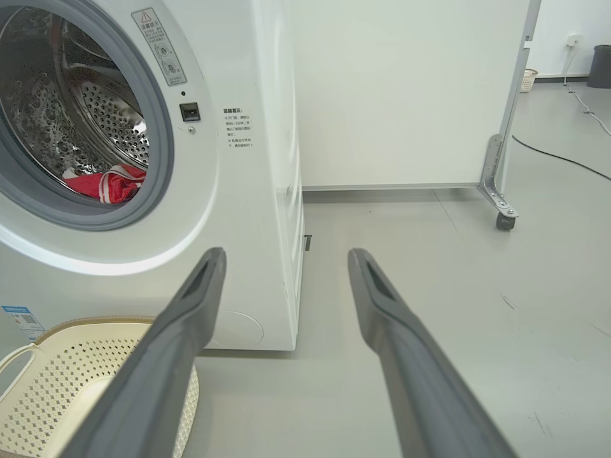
Q: What's the distance to the spot at <172, 41> from the camera position?
[A] 0.69 m
[B] 0.33 m
A: B
Q: What's the depth to the spot at <589, 135>?
[A] 1.60 m
[B] 2.53 m
A: A
Q: Using depth, how far is the spot at <377, 248> from the spot at <589, 135>?
[A] 5.66 m
[B] 2.83 m
[C] 0.71 m
[D] 1.42 m
A: D
Q: I need to know: is the spot at <377, 248> over 1.8 m from the camera?
[A] Yes
[B] No
A: B
Q: Could you estimate how far the spot at <575, 74> is from the camera?
[A] 2.73 m
[B] 11.83 m
[C] 5.69 m
[D] 1.31 m
A: A
Q: Please identify which of the spot at <151, 362> and the spot at <220, 28> is nearest the camera.
[A] the spot at <220, 28>
[B] the spot at <151, 362>
A: B
